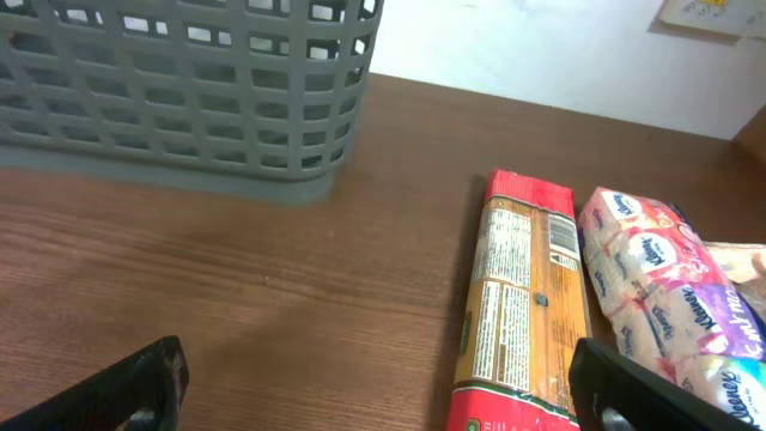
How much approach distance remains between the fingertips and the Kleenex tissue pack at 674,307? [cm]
13.0 cm

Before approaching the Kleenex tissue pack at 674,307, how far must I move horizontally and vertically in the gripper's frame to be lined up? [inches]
7.5 in right, 3.4 in down

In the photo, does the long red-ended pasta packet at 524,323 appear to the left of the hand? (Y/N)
N

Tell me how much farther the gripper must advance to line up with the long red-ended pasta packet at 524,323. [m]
0.126 m

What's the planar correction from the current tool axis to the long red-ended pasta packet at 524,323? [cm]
9.3 cm right, 9.7 cm down

